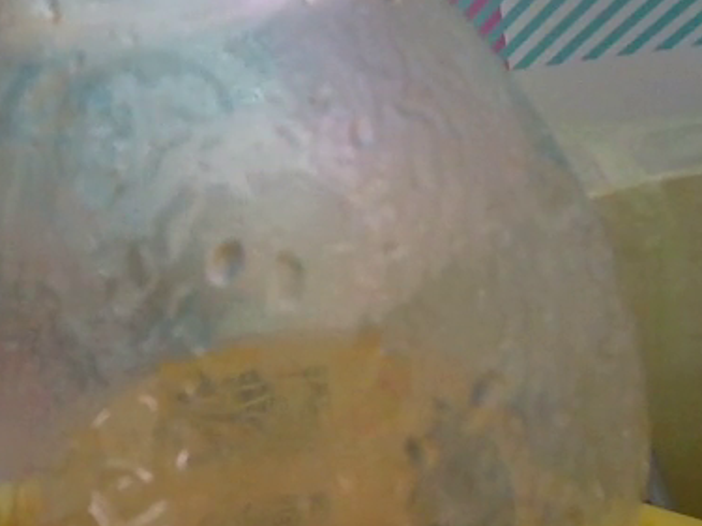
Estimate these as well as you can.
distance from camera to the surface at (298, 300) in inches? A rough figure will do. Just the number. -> 2
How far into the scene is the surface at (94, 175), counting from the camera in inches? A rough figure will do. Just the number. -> 2
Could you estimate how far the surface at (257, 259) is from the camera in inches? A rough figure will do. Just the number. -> 2
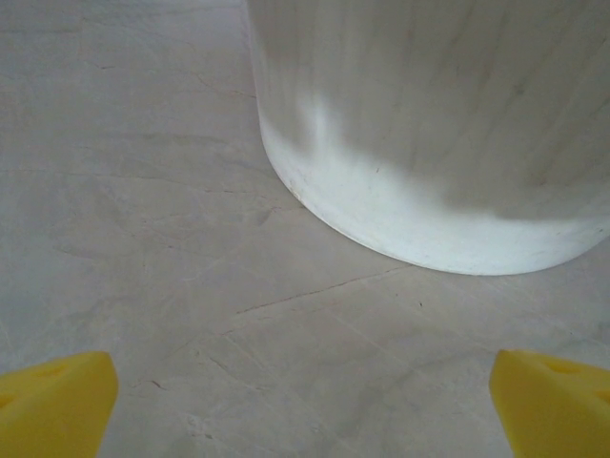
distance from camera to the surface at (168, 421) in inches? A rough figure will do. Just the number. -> 5
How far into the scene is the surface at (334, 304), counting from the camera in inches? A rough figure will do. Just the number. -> 6
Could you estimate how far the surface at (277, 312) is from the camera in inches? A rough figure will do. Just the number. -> 6
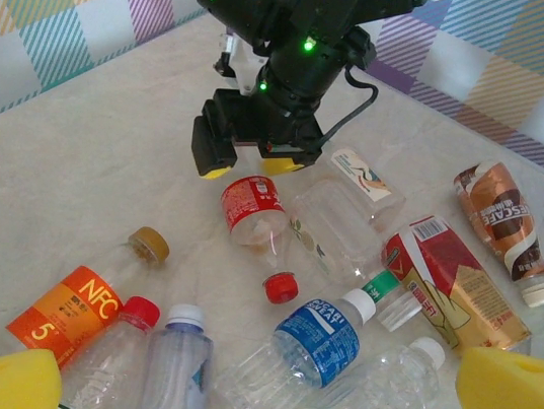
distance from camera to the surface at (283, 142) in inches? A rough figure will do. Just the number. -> 15
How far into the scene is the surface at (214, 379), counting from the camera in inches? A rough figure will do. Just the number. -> 14
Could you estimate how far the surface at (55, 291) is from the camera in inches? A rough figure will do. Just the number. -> 13
